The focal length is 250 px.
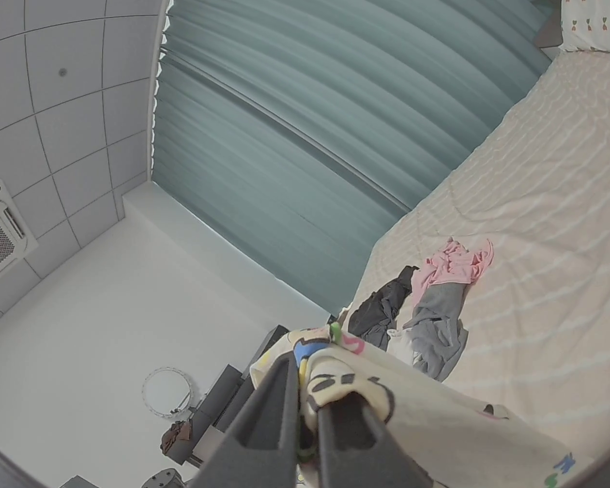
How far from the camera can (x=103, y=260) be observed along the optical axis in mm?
2444

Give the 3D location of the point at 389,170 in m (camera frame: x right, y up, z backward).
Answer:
(0.573, 0.484, -1.588)

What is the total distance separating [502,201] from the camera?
680mm

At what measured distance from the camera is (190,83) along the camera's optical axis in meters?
1.781

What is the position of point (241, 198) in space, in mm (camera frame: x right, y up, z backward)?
(-618, 435, -2364)

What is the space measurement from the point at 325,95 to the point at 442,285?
135.9 centimetres

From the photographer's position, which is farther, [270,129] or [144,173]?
[144,173]

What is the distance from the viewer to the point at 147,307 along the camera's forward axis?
7.968 ft

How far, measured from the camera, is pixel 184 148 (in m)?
2.281

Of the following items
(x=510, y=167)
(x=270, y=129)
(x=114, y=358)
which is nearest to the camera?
(x=510, y=167)

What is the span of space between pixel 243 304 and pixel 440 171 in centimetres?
228.2

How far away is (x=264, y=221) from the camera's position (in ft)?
7.968

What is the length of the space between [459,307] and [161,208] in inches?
121.19

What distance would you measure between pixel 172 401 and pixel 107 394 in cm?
65.0

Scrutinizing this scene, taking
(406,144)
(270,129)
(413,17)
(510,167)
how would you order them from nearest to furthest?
(510,167) < (413,17) < (406,144) < (270,129)

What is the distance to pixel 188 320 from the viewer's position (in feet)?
8.374

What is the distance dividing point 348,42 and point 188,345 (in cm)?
296.3

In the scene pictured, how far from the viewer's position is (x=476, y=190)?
883 mm

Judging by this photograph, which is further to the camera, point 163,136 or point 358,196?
point 163,136

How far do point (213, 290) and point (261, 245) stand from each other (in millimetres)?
815

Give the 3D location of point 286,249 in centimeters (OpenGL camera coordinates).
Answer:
(-18.2, -5.3, -253.1)

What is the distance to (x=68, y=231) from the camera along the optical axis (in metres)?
2.051

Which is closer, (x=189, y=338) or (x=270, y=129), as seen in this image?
(x=270, y=129)
